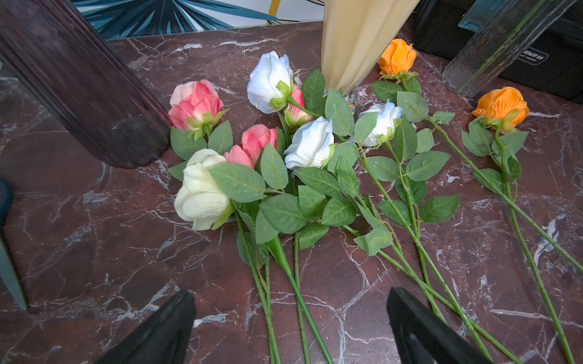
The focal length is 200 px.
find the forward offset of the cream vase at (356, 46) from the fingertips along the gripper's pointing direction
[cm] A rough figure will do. About 22 centimetres
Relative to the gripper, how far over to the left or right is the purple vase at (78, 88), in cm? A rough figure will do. 19 centimetres to the left
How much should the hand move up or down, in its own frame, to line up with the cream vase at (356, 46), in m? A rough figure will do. 0.11 metres up
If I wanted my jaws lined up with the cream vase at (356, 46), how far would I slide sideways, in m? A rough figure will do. 0.08 metres to the right
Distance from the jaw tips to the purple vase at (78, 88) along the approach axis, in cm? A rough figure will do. About 14 centimetres
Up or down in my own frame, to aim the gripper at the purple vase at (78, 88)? Up
